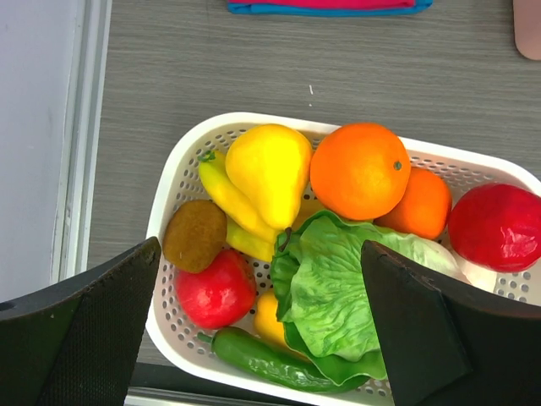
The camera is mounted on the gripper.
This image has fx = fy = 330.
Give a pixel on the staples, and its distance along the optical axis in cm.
I don't see any staples in this image.
Locate the green pepper and estimate the distance from the camera (cm).
(270, 360), 28.8 cm
